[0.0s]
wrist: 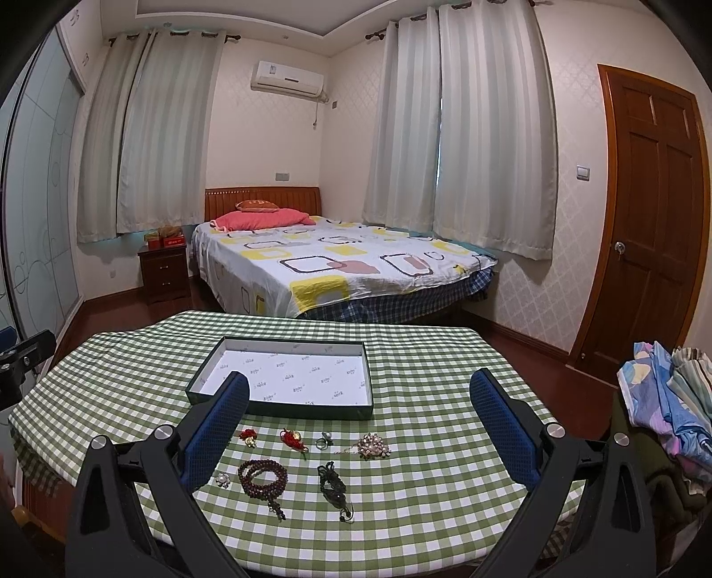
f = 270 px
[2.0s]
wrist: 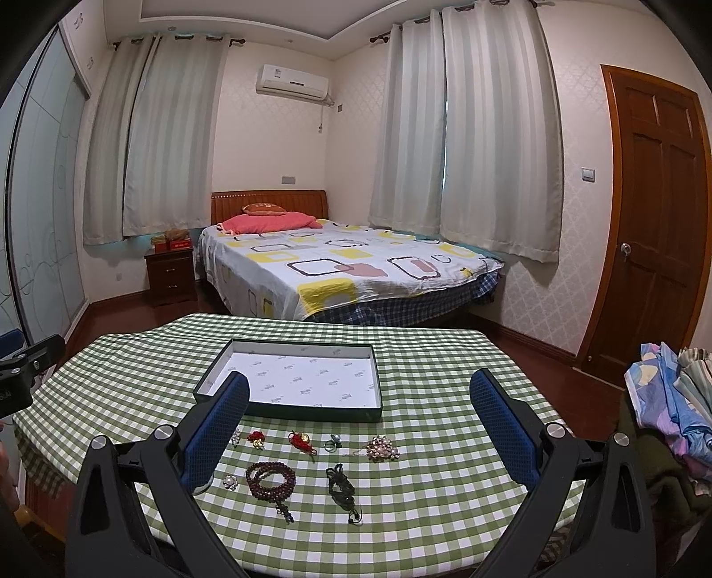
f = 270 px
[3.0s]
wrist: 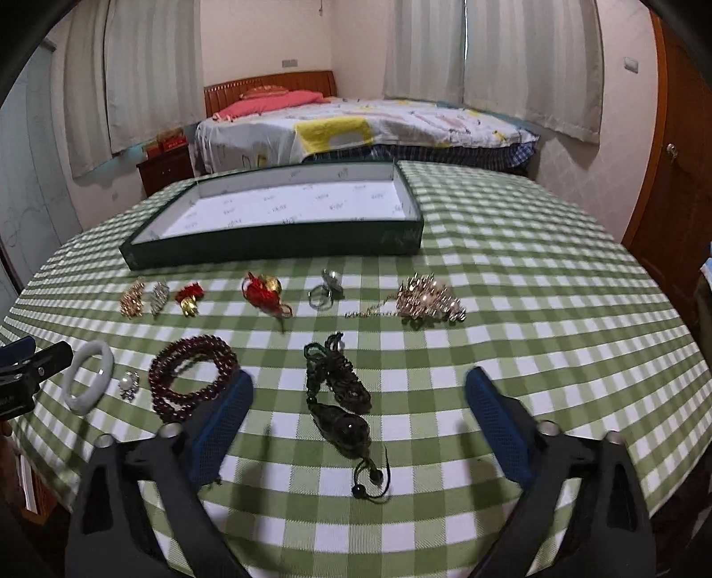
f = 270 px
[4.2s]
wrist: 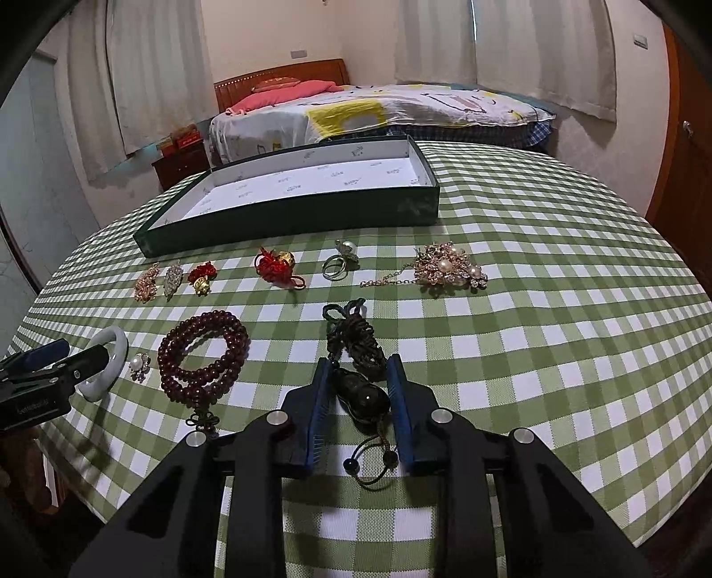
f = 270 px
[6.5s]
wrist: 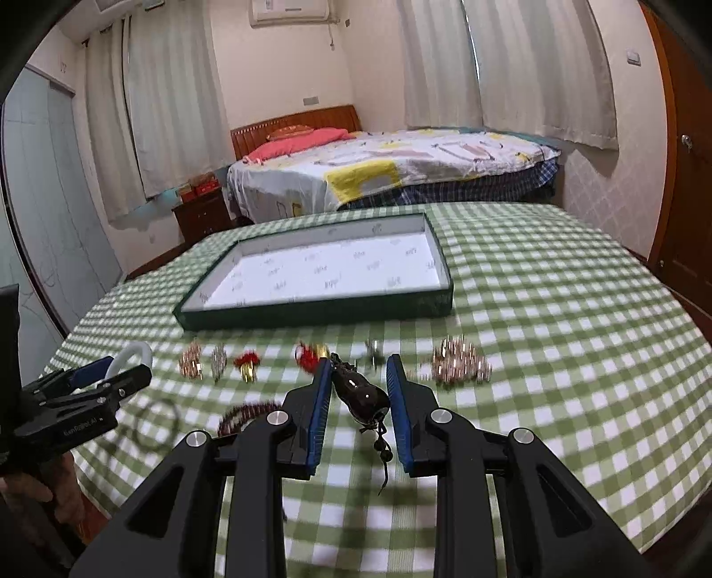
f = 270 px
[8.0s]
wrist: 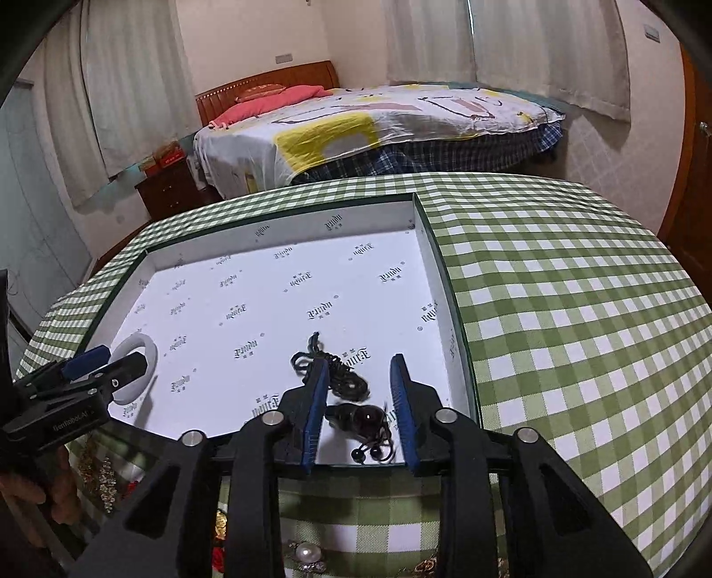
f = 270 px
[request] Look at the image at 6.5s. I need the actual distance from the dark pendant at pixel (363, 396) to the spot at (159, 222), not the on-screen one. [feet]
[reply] 9
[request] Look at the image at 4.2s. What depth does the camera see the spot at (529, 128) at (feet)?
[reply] 3
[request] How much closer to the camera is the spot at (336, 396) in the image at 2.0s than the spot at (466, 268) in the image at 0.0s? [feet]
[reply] 3
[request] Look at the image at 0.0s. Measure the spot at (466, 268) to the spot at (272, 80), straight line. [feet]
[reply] 9
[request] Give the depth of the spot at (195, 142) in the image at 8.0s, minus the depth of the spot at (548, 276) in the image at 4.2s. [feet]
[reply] 5
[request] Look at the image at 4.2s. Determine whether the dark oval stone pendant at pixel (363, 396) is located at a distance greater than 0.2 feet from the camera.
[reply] Yes
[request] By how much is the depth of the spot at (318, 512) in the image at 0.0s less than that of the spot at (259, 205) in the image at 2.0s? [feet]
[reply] 7
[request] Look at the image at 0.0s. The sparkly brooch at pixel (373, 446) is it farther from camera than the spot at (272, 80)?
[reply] No
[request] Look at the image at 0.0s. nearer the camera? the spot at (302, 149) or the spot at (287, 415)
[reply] spot at (287, 415)
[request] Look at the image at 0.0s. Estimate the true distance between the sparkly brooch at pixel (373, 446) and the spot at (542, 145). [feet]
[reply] 6
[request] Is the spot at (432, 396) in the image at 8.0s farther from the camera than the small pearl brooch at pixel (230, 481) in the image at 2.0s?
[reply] No
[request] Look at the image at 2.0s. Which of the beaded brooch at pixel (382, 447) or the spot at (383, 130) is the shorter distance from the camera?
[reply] beaded brooch at pixel (382, 447)
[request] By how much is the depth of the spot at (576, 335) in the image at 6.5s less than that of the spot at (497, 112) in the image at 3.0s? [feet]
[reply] 3
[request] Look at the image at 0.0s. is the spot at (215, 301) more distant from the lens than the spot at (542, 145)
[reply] Yes
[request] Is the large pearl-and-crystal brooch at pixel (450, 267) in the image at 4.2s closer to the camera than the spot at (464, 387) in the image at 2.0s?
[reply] Yes
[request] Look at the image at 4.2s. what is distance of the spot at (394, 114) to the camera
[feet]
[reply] 2
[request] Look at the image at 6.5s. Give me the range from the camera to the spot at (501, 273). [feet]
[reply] 1
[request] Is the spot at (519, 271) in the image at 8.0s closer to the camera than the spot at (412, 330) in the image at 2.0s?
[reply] Yes
